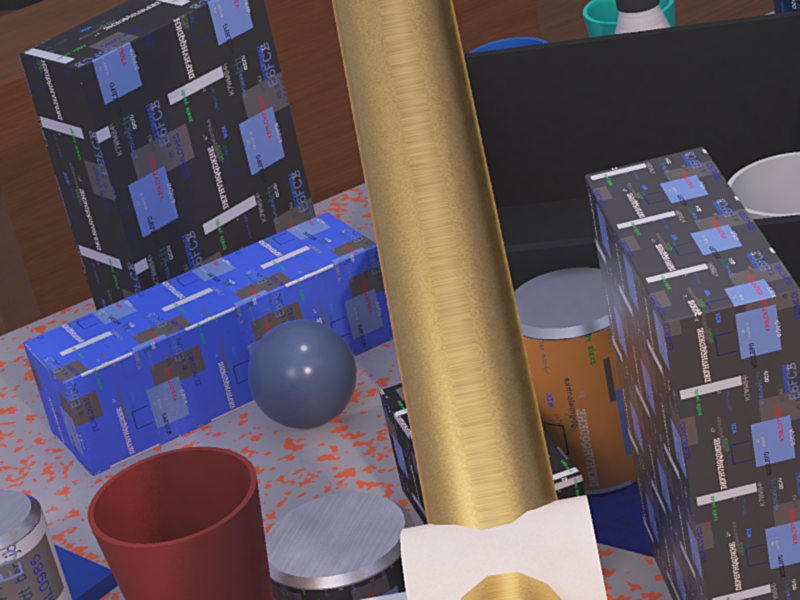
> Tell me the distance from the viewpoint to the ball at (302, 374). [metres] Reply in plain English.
The ball at (302, 374) has a depth from the camera of 1.27 m.
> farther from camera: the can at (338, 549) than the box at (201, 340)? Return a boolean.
false
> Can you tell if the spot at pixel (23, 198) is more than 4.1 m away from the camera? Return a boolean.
false
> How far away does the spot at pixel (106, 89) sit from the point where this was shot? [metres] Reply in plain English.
The spot at pixel (106, 89) has a depth from the camera of 1.34 m.
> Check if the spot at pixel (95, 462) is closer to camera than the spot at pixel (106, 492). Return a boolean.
false
